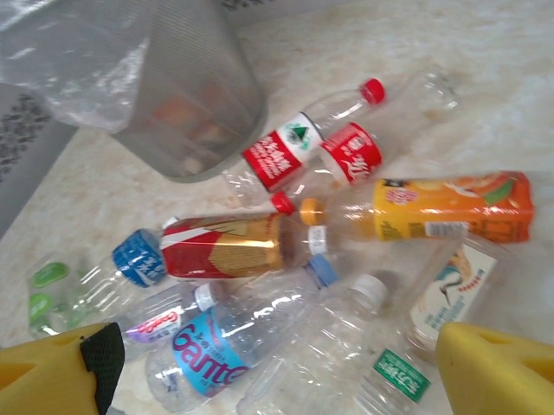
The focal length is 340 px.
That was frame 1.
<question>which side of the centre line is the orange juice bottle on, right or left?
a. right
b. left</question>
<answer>a</answer>
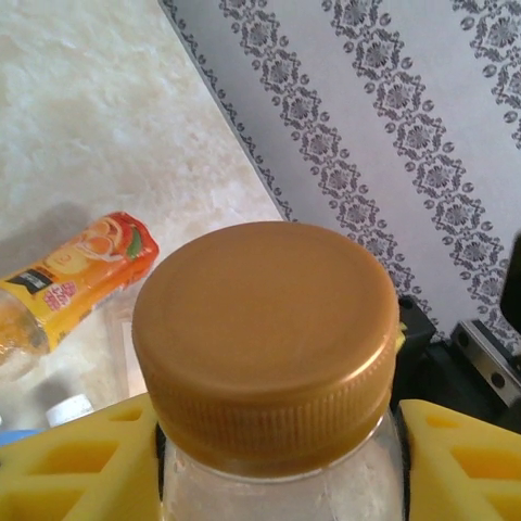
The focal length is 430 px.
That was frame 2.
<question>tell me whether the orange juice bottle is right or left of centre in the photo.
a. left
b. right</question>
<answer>a</answer>
